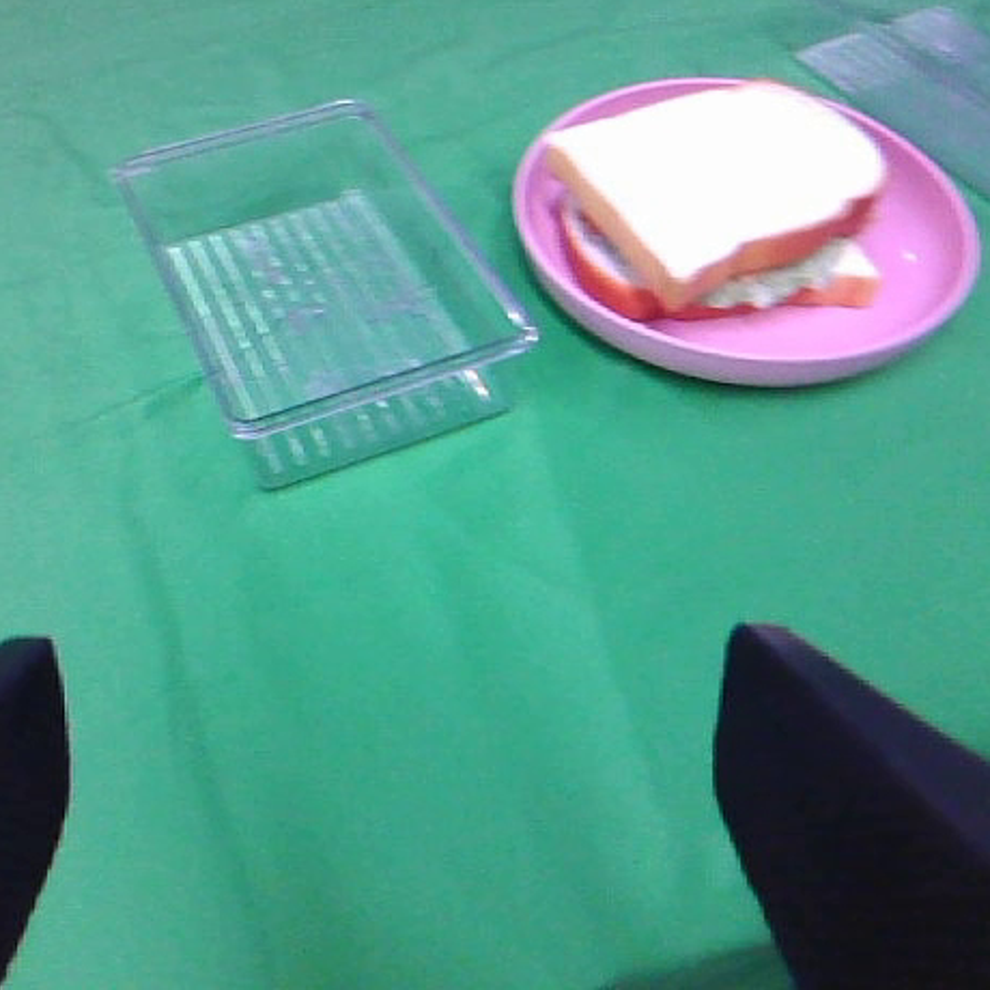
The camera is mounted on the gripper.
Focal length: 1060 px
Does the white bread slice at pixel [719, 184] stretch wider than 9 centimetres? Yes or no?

yes

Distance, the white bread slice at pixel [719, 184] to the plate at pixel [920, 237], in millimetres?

approx 110 millimetres

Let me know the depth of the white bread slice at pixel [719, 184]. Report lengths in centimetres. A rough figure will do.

Looks like 49 centimetres.

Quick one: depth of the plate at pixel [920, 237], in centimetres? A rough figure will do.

It's about 52 centimetres away.

